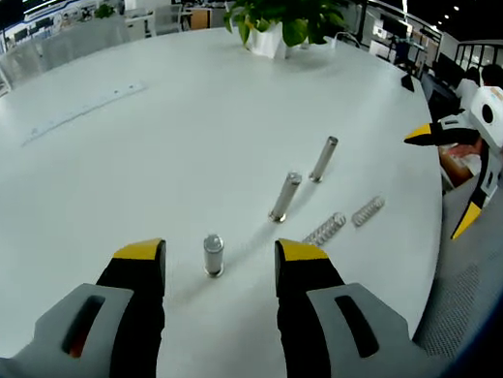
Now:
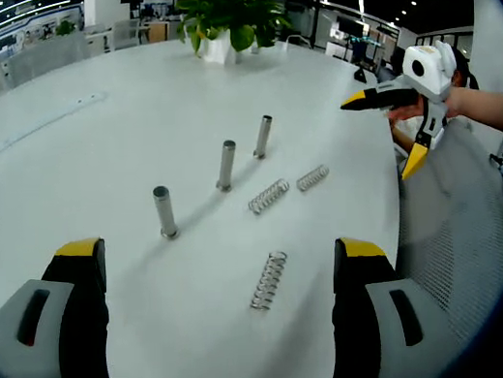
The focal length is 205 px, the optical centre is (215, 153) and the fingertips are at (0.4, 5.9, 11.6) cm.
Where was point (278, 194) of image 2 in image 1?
[334, 230]
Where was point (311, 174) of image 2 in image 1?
[367, 207]
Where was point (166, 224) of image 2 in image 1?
[211, 262]
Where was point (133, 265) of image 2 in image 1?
[176, 296]
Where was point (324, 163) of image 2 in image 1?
[379, 193]
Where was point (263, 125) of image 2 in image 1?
[326, 148]
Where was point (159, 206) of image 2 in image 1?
[205, 247]
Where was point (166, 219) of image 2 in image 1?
[211, 258]
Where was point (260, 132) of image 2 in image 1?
[322, 154]
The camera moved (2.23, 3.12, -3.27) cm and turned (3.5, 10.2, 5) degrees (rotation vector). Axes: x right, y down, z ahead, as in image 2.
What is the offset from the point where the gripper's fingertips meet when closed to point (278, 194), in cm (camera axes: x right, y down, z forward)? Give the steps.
Match in image 1: (334, 230)
Lens distortion: too large to triangulate
Depth by eye ≈ 21.3 cm
Right of the camera ≈ 6.8 cm
Down from the camera ≈ 4.5 cm
From the fingertips = (right, down, depth) − fingertips = (6.8, 4.5, 21.3) − (0.4, 5.9, 11.6) = (6.4, -1.4, 9.7) cm
Is that point where the fingertips would close? no
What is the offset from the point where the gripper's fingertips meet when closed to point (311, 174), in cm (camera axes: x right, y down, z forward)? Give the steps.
Match in image 1: (367, 207)
Lens distortion: too large to triangulate
Depth by eye ≈ 22.9 cm
Right of the camera ≈ 11.7 cm
Down from the camera ≈ 2.6 cm
From the fingertips = (right, down, depth) − fingertips = (11.7, 2.6, 22.9) − (0.4, 5.9, 11.6) = (11.3, -3.3, 11.3) cm
Is that point where the fingertips would close? no
